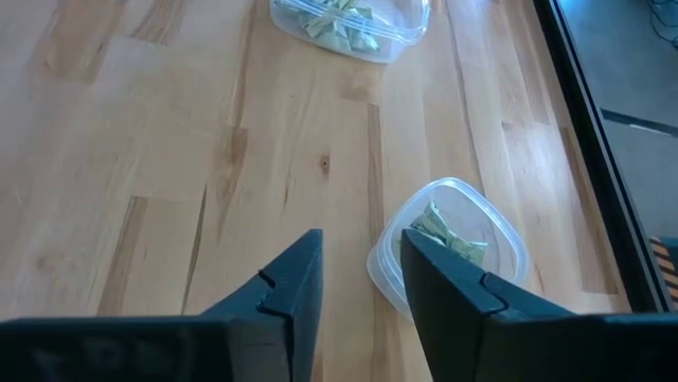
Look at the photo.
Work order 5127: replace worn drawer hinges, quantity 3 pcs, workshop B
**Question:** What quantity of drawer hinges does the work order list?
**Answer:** 3 pcs

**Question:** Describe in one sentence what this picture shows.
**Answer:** A dark gripper points down at a wooden tabletop holding two clear plastic containers with pale green wrapped items inside.

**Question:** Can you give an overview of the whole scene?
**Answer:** The view looks down over a light wooden surface with a dark edge, beyond which a grey floor can be seen on the right. Two clear plastic containers holding small greenish packets sit on the surface, one near the top and one lower down. The two dark fingers of a gripper reach in from the bottom, partly overlapping the lower container.

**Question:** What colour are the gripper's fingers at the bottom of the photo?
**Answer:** Black or dark grey

**Question:** Find which of the spot seen at <482, 225> and the spot at <261, 89> lies farther from the camera.
**Answer:** spot at <261, 89>

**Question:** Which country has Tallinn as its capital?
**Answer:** Tallinn is the capital of Estonia.

